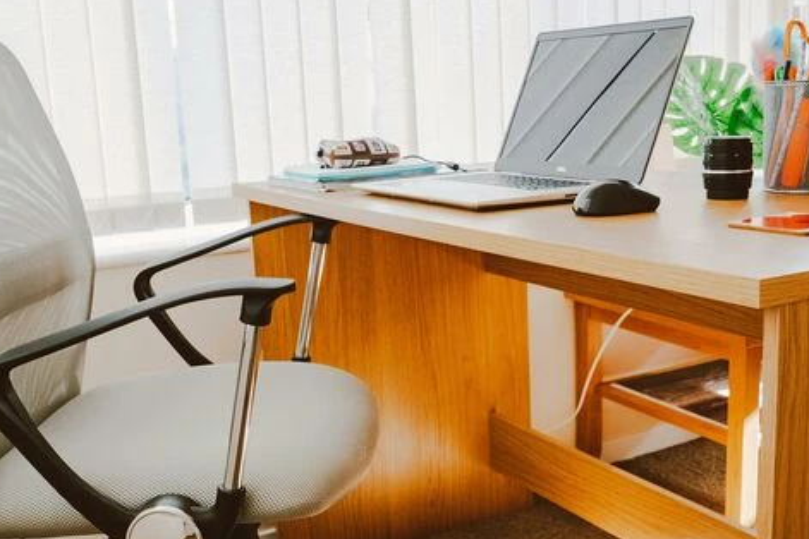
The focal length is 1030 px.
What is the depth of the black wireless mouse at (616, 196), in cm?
132.7
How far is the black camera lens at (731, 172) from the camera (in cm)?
151.6
